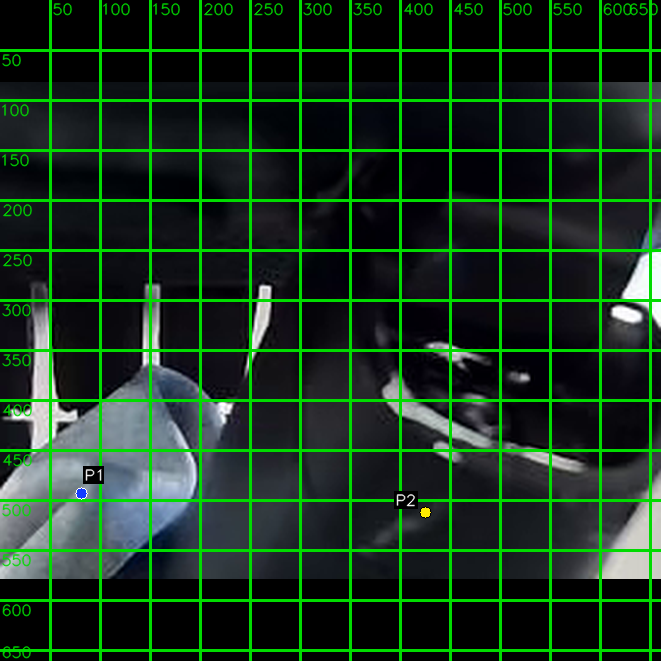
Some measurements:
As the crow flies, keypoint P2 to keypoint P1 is 0.05 m.
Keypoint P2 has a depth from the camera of 0.06 m.
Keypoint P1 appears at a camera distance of 0.08 m.
